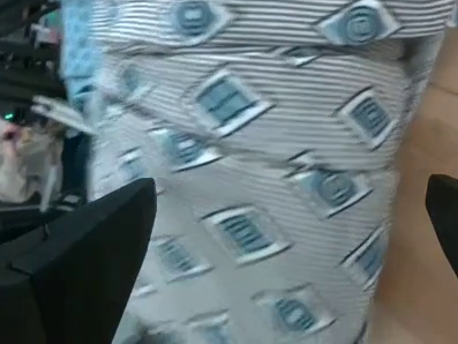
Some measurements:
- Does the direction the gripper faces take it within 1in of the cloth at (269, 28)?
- no
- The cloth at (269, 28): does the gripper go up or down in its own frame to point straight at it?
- Shift up.
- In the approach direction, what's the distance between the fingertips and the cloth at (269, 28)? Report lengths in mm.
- About 14mm, forward only.
